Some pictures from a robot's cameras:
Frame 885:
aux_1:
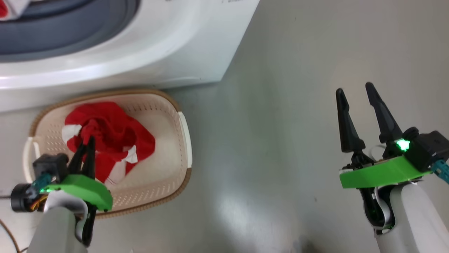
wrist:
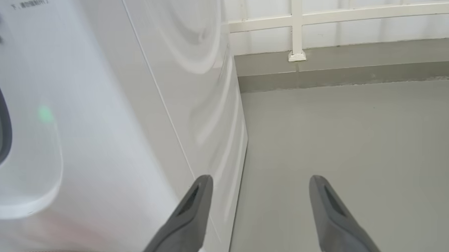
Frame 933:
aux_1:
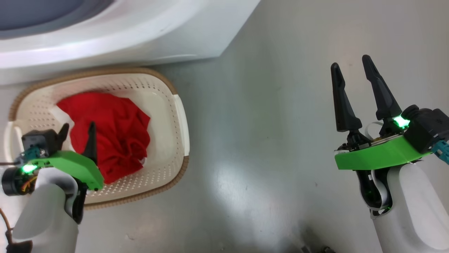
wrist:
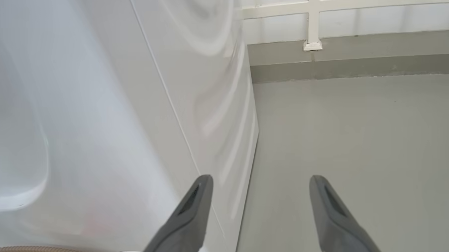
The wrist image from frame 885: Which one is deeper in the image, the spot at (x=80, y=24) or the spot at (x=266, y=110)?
spot at (x=266, y=110)
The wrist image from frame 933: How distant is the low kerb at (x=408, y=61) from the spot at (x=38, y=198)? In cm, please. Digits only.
109.8
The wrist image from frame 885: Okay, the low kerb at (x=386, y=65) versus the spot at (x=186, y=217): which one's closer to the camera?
spot at (x=186, y=217)
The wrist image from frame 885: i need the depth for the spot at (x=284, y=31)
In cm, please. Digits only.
114.6
